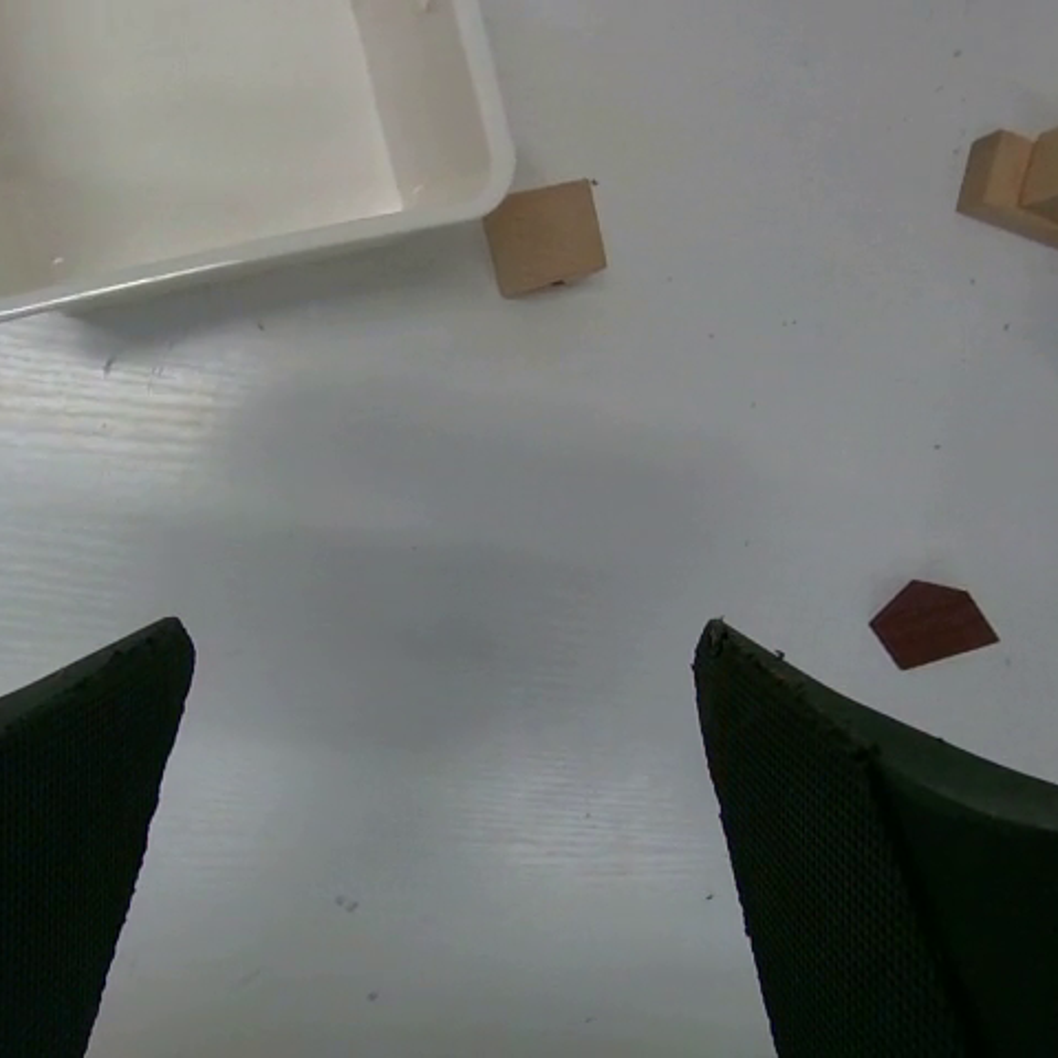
Question: Swinging the camera to the left, is the maroon block at (x=935, y=622) lost from view later or earlier than the middle of the current shot?
[A] earlier
[B] later
Answer: [A]

Question: If I add a logo on one half, which half makes it overlap the white tray at (x=78, y=153), left or right?
[A] left
[B] right
Answer: [A]

Question: After spinning the image a full circle, would the white tray at (x=78, y=153) lie right or left of centre?
[A] left
[B] right
Answer: [A]

